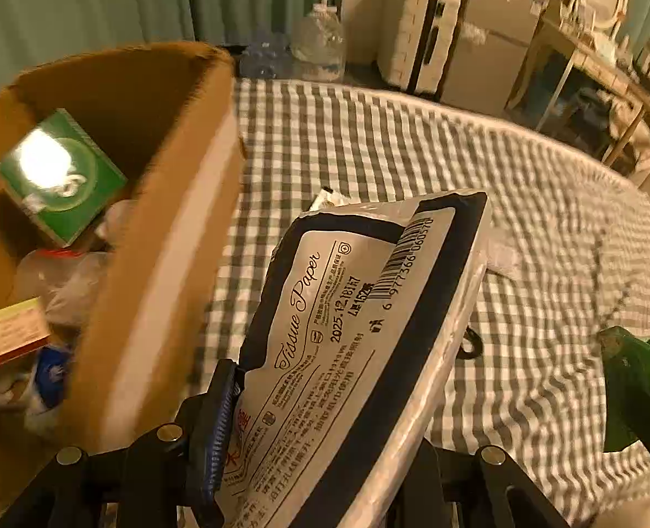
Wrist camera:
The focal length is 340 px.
Prompt: Camera distance of pixel (430, 455)?
Response: I'd say 6.7 centimetres.

Prompt: how far is pixel (489, 92) from pixel (299, 201) in real life
Response: Roughly 173.2 centimetres in a straight line.

Prompt: Do you think pixel (554, 243) or pixel (293, 468) is closer to the camera?
Response: Pixel (293, 468) is closer to the camera.

Prompt: How far does the camera sit from pixel (489, 346)?
Response: It's about 24.8 centimetres away.

Prompt: Please report the distance between the lens and pixel (299, 201).
Response: About 29.5 centimetres.

